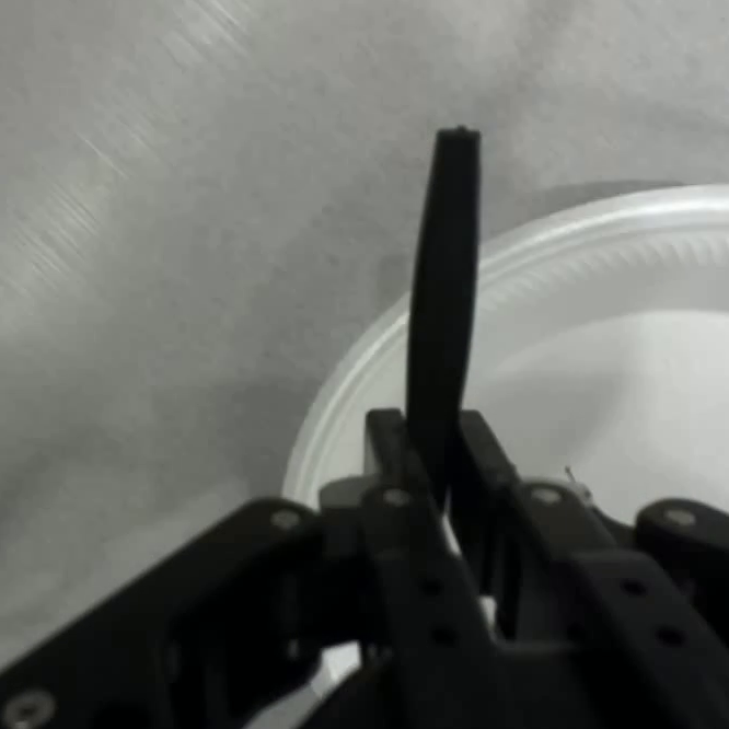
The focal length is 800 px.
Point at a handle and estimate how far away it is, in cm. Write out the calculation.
Position in the image: (441, 282)
Opposite edges: (409, 310), (474, 316)
Size in pixels = √((474 - 409)² + (316 - 310)²) = 65 px
Actual size ≈ 1.1 cm
Distance = focal length · actual size / size in pixels = 800 · 1.1 / 65 = 13.5 cm
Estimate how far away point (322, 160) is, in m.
0.239
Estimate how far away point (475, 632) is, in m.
0.090
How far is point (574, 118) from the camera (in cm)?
22.1
